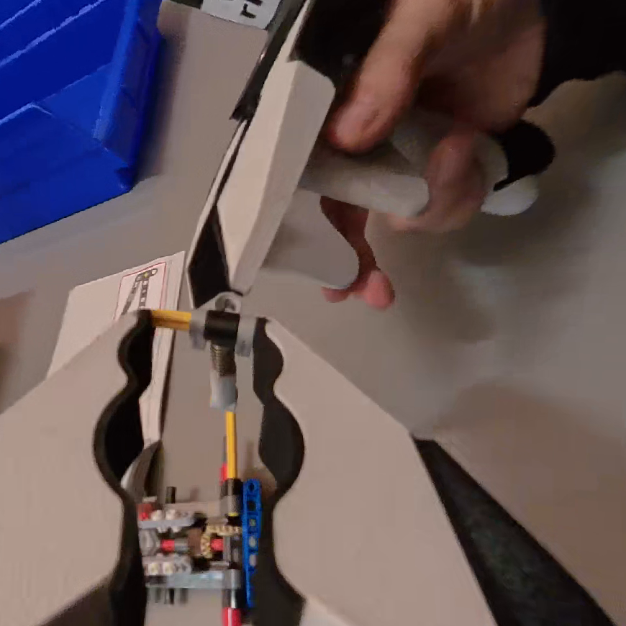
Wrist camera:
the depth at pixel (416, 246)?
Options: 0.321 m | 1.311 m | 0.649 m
0.321 m
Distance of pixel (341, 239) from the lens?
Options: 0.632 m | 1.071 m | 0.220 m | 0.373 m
0.220 m
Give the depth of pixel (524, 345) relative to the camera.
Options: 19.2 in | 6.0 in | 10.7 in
10.7 in
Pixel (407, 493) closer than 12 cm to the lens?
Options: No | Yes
Yes
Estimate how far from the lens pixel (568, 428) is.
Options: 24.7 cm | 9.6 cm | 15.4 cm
24.7 cm
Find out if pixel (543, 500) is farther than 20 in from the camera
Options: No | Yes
No
